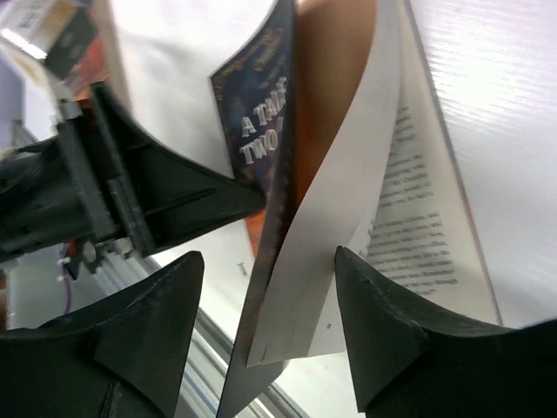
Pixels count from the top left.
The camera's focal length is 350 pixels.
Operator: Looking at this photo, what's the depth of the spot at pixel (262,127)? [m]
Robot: 0.214 m
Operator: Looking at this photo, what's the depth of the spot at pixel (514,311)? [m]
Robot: 0.166 m
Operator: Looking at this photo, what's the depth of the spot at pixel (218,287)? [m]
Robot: 0.317 m
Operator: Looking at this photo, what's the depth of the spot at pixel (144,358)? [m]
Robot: 0.083 m
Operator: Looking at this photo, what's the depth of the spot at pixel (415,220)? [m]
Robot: 0.192 m
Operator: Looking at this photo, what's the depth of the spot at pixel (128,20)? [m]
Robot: 0.355 m
